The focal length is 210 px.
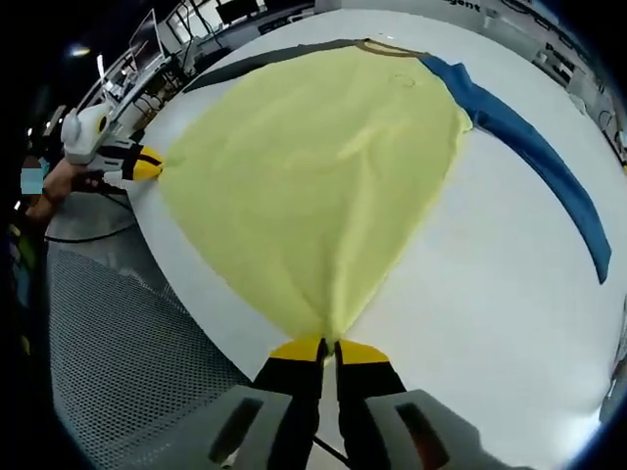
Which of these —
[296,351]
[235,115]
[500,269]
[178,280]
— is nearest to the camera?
[296,351]

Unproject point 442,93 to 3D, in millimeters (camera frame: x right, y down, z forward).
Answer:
(137, -178, 164)

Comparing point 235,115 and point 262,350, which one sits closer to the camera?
point 262,350

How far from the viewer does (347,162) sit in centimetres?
15.4

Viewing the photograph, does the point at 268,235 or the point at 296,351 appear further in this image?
the point at 268,235

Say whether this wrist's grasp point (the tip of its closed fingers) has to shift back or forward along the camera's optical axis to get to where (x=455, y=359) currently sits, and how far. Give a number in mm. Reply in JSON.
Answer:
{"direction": "back", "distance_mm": 26}

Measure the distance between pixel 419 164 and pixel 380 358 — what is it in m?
0.140

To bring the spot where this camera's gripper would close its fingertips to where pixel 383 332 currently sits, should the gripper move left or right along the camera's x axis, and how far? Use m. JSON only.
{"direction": "right", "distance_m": 0.025}

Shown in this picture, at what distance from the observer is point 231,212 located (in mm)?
162

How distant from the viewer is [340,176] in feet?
0.496

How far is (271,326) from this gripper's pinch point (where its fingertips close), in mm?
48

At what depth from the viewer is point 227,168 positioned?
0.179 meters

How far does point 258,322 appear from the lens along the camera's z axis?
0.435ft

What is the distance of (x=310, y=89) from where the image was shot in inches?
7.78

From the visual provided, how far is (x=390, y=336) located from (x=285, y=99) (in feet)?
0.856

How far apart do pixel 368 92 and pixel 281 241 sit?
0.187 meters

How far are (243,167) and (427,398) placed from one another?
0.209 m

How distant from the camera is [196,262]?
157 mm

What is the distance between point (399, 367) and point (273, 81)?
357 mm

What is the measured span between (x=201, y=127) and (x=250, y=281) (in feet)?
0.821

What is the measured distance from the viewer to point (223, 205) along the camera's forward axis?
0.548 feet

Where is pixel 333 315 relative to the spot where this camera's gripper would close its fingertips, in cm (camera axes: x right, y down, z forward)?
(-0.6, -1.2, -0.4)

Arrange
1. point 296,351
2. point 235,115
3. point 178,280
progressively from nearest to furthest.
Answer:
point 296,351 < point 178,280 < point 235,115

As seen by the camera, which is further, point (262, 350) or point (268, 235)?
point (268, 235)

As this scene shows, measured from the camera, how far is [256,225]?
0.153m

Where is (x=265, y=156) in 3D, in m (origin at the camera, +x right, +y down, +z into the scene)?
(-0.056, -0.083, 0.173)

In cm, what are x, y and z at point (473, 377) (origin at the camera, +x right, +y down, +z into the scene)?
(10.2, 9.2, 9.3)
